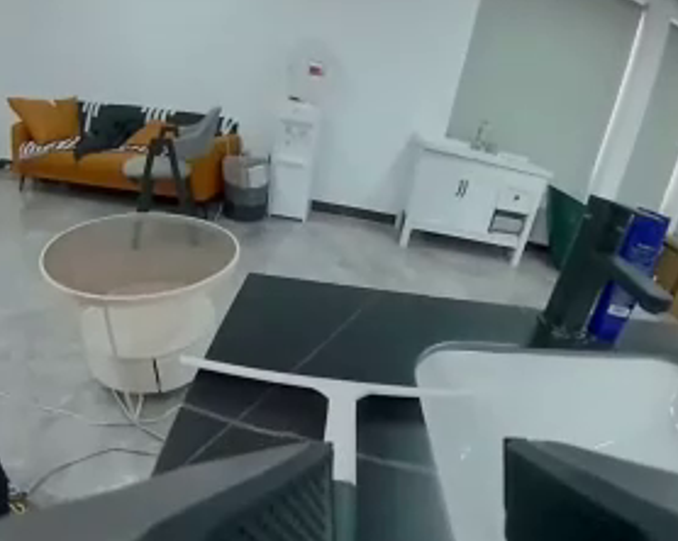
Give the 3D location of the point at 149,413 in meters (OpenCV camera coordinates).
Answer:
(-0.573, 0.416, 1.037)

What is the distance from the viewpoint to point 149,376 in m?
1.012

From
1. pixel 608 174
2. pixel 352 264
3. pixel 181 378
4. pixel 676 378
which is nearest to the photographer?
pixel 676 378

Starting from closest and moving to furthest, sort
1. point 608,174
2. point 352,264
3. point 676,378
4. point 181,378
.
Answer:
point 676,378 < point 181,378 < point 352,264 < point 608,174

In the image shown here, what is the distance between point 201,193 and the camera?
2.315 meters

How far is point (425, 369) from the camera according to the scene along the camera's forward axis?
31.9 centimetres

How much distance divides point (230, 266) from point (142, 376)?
1.334 feet

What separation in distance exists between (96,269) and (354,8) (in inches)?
90.62

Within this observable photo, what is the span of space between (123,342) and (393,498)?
916mm

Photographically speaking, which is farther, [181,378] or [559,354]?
[181,378]

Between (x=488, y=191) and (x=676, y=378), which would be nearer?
(x=676, y=378)

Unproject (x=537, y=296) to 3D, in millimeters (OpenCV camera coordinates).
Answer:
(1261, 170, 2106)

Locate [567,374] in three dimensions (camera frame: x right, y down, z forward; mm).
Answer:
(237, 113, 330)

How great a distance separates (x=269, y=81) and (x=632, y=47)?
9.850 ft

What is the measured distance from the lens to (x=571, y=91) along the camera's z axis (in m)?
2.391

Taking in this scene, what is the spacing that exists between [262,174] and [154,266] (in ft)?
4.019

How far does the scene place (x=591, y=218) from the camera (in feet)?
1.118

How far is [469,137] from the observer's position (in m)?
2.643

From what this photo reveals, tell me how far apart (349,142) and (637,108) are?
247.2 cm

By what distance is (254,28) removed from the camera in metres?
2.369

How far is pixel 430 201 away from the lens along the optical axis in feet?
7.836

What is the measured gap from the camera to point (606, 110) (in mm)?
2419
